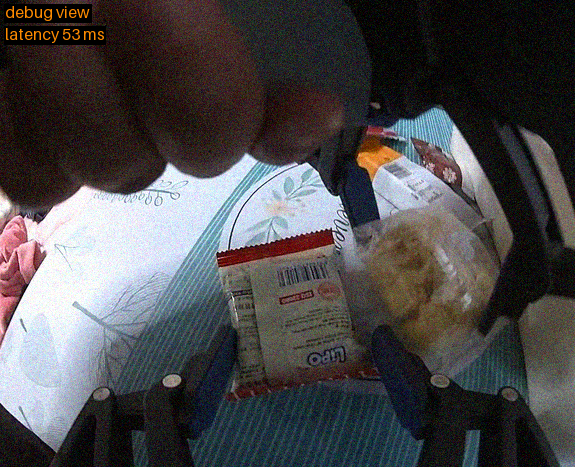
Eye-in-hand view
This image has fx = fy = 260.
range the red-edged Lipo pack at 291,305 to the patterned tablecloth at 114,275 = 14.7 cm
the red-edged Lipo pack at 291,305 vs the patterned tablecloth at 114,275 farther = the patterned tablecloth
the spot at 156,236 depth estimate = 19.2 cm
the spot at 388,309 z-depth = 11.6 cm
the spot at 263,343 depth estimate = 11.2 cm
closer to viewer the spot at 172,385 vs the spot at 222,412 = the spot at 172,385
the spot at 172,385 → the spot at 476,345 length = 15.2 cm
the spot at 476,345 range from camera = 10.8 cm
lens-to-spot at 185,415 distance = 6.0 cm
